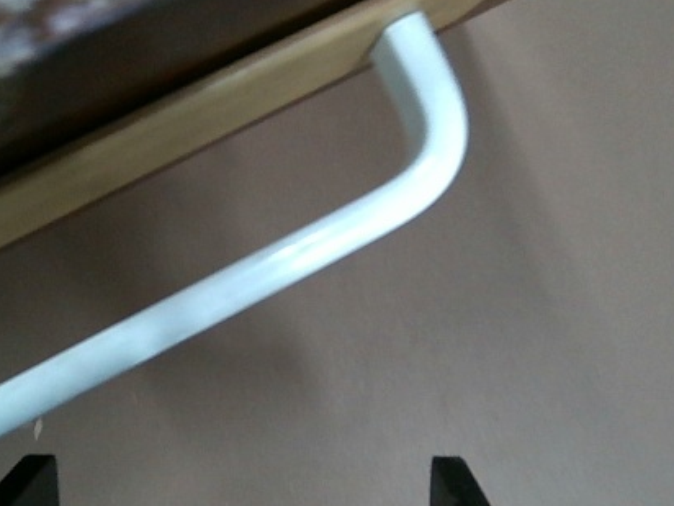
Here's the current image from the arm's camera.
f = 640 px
Which would the camera see as farther away: the spot at pixel [228, 20] or the spot at pixel [76, 451]? The spot at pixel [76, 451].
What depth does the camera see the bar seen at [244, 284] at? In cm, please. ~11.8 centimeters.
Estimate depth: the spot at pixel [453, 307]. In cm, please. ~26.3 centimeters.
Tell me how far into the scene the spot at pixel [12, 226] sits, measured from the camera. In cm, please. ~12.7 centimeters.
Is the spot at pixel [424, 151] less than 20 centimeters away from where the picture was taken? (Y/N) Y.
